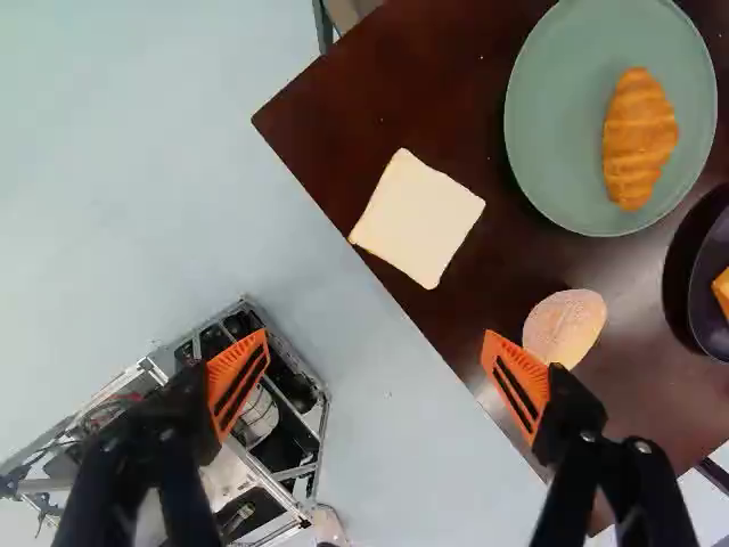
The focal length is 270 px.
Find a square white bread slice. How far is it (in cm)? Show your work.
Pixel: (419, 218)
Opposite edges: (389, 262), (444, 173)
Apparent size = √((444 − 389)² + (262 − 173)²) = 105 px
Real size ≈ 11.1 cm
Depth = focal length × real size ÷ apparent size = 270 × 11.1 ÷ 105 = 28.5 cm
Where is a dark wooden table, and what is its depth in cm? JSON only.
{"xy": [341, 125], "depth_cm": 28.7}
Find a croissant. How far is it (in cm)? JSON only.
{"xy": [639, 137], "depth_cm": 26.1}
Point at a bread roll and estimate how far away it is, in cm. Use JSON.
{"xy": [567, 327], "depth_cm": 28.9}
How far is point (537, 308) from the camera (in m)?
0.318
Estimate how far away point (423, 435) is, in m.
1.267
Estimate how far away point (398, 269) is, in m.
0.319
